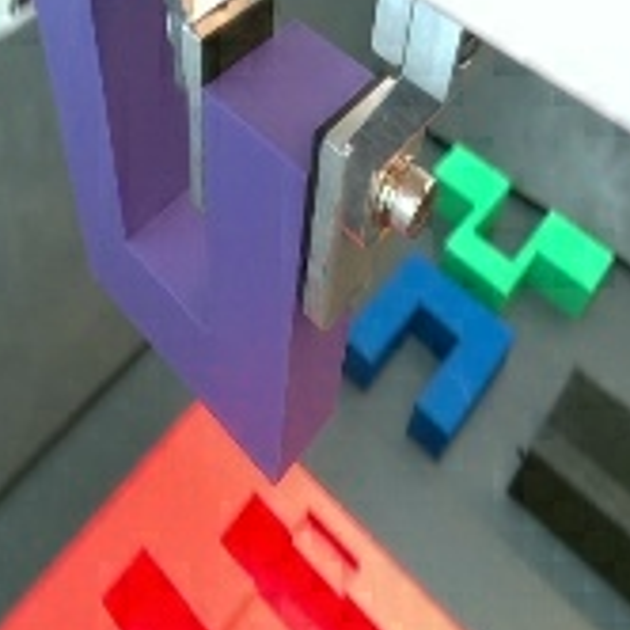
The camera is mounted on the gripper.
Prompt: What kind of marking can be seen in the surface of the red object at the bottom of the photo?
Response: The red object has angular, straight-edged recesses cut into its surface.

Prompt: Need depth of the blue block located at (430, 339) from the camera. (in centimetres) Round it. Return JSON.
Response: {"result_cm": 51}

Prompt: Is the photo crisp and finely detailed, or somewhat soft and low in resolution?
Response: The photo looks somewhat soft and low in resolution.

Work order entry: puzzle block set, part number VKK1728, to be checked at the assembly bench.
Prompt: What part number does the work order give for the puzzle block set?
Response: The part number given for the puzzle block set is VKK1728.

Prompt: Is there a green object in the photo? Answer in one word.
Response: Yes

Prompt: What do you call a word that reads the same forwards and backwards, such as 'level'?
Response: A word that reads the same forwards and backwards is called a palindrome.

